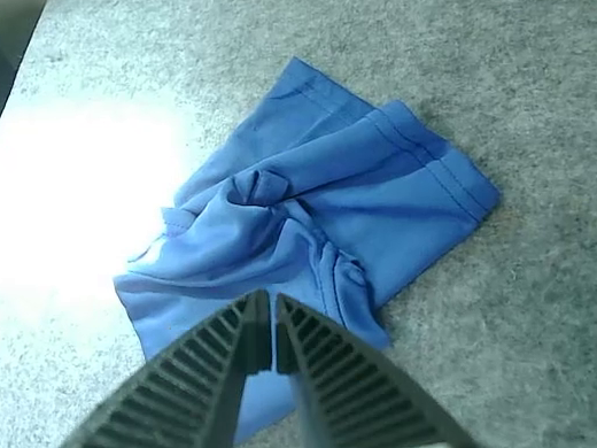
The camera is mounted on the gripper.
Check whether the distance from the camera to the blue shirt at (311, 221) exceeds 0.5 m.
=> no
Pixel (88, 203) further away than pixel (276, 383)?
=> yes
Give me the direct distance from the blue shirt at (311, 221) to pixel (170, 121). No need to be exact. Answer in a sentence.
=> They're about 0.16 m apart.
